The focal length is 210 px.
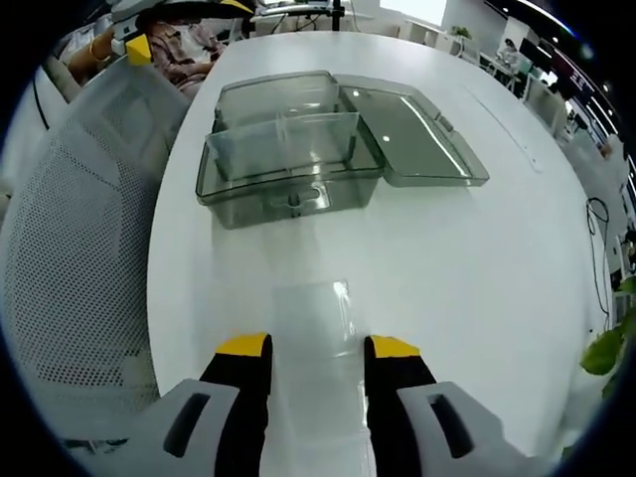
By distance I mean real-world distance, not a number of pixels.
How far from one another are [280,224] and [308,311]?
6.4 cm

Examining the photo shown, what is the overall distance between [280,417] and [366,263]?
11.9 centimetres

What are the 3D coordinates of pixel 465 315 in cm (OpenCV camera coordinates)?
(11.0, 5.5, 12.3)

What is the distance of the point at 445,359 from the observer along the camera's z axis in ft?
0.365

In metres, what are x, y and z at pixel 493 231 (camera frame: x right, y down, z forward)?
(0.169, -0.011, 0.151)

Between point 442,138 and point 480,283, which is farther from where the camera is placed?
point 442,138

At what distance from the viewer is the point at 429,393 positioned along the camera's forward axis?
49mm

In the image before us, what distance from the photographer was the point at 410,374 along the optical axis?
0.063m

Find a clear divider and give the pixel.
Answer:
(313, 318)

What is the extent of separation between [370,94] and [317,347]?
0.786 feet

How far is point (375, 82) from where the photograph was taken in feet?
0.617

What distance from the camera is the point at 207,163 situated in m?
0.119

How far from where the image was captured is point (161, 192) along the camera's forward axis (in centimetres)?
16.2

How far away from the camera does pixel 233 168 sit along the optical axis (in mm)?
153

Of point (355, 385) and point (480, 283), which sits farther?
point (480, 283)

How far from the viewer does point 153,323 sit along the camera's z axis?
116mm

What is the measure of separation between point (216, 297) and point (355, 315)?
0.093 metres

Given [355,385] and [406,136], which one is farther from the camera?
[406,136]
